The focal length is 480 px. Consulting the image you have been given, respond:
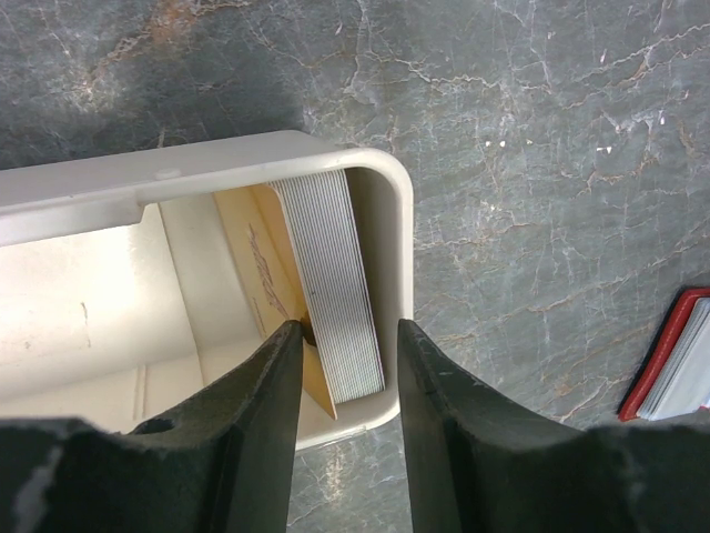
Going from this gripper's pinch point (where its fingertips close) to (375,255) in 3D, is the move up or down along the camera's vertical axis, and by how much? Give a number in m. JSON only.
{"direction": "up", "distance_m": 0.022}

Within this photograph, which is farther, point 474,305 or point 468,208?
point 474,305

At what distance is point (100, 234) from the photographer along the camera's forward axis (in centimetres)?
16.4

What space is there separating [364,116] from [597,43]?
4.17 inches

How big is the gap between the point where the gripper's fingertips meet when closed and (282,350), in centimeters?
3.9

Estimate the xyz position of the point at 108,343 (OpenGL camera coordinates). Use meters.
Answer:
(-0.093, -0.029, -0.180)

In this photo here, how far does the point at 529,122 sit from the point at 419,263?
0.252 ft

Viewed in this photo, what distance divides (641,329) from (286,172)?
27.4 centimetres

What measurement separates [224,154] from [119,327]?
89mm

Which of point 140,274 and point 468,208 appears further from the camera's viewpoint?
point 468,208

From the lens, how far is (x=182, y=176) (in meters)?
0.109

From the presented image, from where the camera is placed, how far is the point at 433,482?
7.7cm

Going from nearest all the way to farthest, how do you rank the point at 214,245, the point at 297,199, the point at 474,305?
the point at 297,199
the point at 214,245
the point at 474,305

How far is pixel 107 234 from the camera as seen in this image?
0.541 feet

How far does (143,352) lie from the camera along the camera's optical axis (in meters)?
0.186

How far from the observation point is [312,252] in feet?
0.424

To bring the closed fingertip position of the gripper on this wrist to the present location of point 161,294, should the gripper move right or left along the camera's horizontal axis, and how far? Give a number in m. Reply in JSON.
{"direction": "left", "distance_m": 0.071}

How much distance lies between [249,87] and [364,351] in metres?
0.096

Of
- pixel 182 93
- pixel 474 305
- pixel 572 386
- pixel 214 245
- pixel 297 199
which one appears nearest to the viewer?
pixel 297 199

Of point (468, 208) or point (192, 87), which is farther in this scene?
point (468, 208)

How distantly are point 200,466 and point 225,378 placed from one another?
50 mm

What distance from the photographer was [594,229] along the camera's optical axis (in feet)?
0.807

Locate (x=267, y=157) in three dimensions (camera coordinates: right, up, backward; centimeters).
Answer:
(-2.2, 2.8, -12.1)

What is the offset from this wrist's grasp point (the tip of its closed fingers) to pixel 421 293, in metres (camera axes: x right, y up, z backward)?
(0.033, 0.006, -0.078)

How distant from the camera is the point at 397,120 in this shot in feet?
0.607

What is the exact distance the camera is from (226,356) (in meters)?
0.196

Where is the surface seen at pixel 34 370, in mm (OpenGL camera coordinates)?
(-118, -38, -175)
